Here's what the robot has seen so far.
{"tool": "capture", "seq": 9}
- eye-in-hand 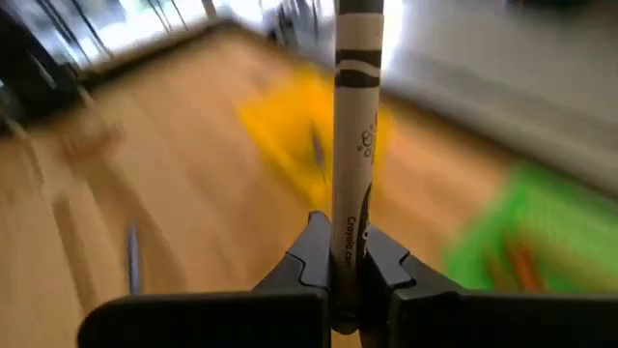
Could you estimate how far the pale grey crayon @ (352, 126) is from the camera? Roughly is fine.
about 63 millimetres
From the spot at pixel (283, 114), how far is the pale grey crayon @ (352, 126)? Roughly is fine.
about 344 millimetres
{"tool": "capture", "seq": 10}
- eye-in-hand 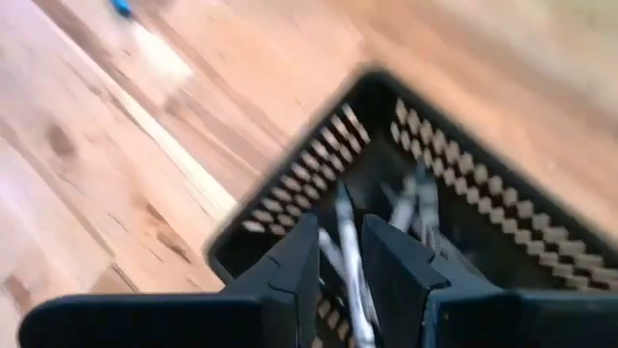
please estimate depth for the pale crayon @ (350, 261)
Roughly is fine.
about 158 millimetres
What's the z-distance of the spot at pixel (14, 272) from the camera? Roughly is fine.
about 239 millimetres
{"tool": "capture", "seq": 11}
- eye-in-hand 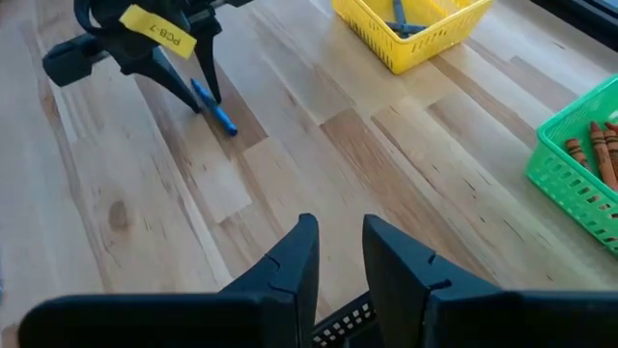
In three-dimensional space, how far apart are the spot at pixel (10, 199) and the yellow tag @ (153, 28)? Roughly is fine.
about 240 millimetres
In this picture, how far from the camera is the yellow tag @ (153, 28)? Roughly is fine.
about 211 millimetres
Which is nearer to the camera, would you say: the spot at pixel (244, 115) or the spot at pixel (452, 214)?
the spot at pixel (452, 214)
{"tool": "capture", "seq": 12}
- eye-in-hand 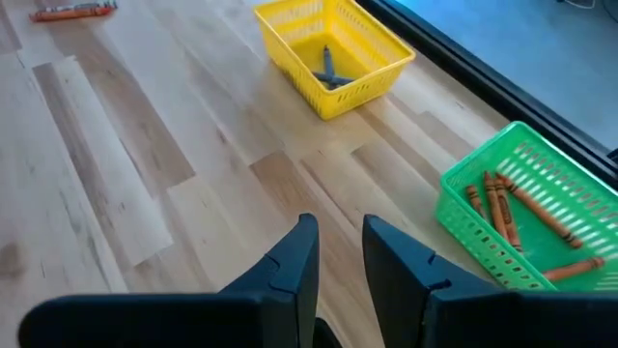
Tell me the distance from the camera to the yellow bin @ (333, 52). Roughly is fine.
about 392 millimetres
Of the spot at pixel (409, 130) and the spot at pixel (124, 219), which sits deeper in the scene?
the spot at pixel (409, 130)
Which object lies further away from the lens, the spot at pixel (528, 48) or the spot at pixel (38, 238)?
the spot at pixel (528, 48)
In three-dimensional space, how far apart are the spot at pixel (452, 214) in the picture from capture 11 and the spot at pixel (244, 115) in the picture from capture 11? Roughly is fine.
about 212 millimetres
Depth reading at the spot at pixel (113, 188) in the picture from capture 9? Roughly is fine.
about 382 millimetres
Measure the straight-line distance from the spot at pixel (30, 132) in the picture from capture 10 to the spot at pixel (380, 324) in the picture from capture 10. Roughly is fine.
about 305 millimetres
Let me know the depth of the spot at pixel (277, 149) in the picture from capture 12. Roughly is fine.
about 315 millimetres
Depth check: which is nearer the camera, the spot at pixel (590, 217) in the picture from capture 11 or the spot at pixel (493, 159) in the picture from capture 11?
the spot at pixel (590, 217) in the picture from capture 11
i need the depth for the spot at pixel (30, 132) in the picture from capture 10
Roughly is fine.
about 249 millimetres
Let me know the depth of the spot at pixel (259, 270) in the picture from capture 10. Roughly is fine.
about 66 millimetres
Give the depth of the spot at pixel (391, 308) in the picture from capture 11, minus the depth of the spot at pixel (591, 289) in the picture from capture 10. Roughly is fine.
-52 millimetres
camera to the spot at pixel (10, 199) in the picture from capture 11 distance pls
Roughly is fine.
about 301 millimetres
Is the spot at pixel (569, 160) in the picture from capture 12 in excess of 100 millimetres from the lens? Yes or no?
yes
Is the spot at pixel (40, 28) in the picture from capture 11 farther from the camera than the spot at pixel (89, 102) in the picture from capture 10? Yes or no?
yes
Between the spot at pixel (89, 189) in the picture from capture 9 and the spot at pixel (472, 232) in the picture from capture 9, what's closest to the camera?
the spot at pixel (472, 232) in the picture from capture 9
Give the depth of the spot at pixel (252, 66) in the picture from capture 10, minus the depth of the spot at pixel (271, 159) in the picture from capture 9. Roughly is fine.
-159 millimetres
